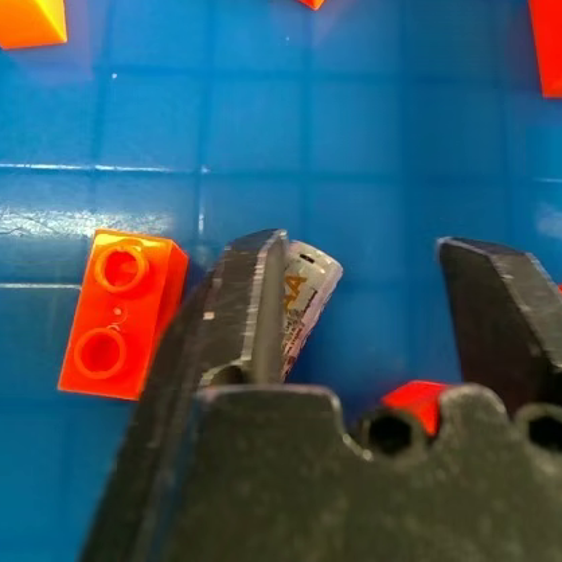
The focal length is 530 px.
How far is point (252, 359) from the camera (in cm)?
6.7
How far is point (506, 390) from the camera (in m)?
0.077
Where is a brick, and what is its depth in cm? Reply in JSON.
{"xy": [120, 312], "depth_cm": 9.7}
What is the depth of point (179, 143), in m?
0.123
